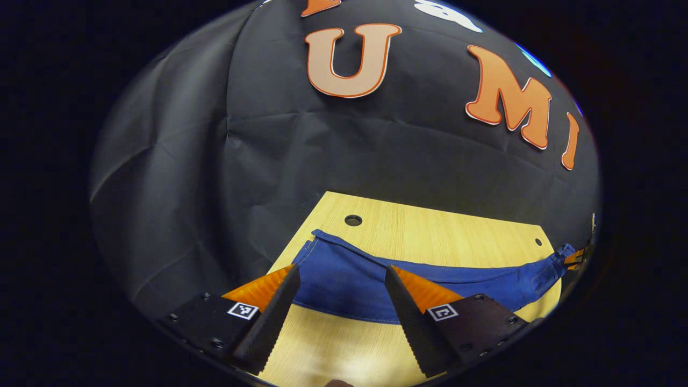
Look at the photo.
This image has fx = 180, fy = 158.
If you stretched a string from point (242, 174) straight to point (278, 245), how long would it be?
33.5 cm
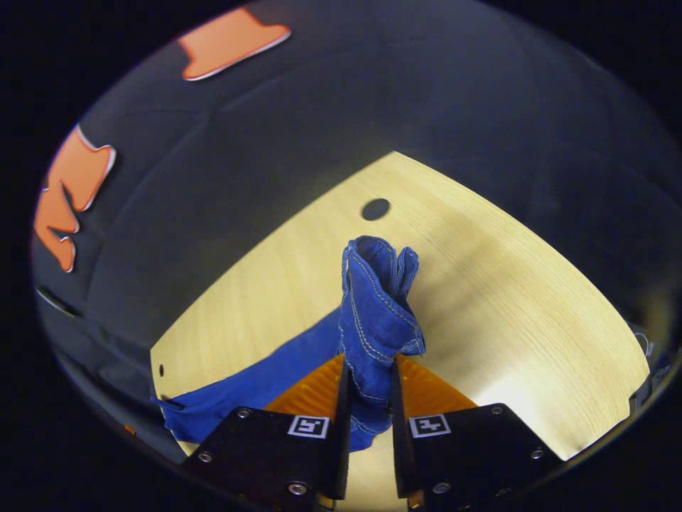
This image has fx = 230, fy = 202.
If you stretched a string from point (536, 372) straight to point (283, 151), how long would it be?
51.2 cm
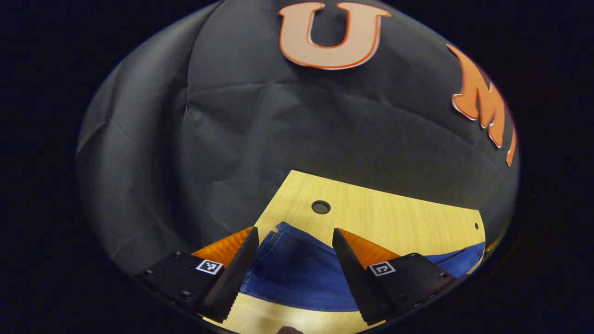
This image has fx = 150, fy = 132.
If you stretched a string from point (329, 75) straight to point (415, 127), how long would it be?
23.0 cm
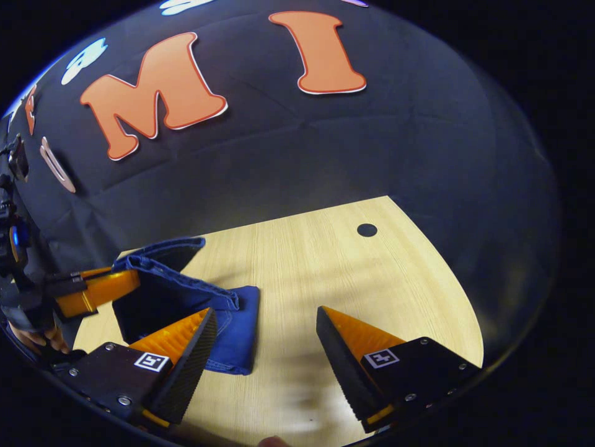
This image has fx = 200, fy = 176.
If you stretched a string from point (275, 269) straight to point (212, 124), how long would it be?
40.8 cm
